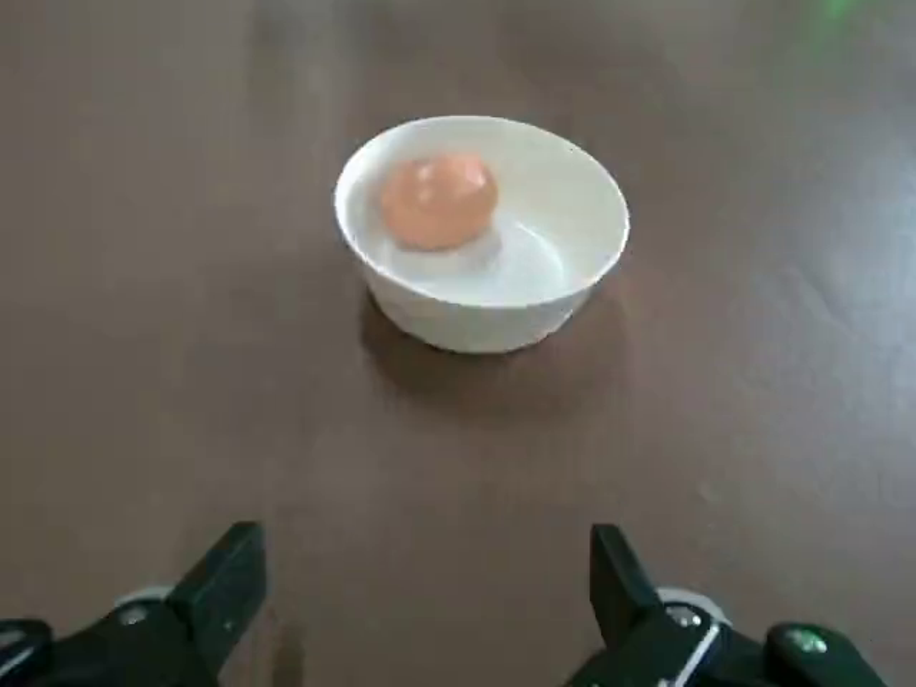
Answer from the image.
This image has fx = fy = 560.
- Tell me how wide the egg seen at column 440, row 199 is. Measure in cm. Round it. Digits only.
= 5
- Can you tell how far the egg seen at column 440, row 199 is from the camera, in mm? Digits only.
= 246
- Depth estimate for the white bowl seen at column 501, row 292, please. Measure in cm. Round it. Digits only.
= 26
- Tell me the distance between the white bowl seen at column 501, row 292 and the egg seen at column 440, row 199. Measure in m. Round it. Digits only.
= 0.05
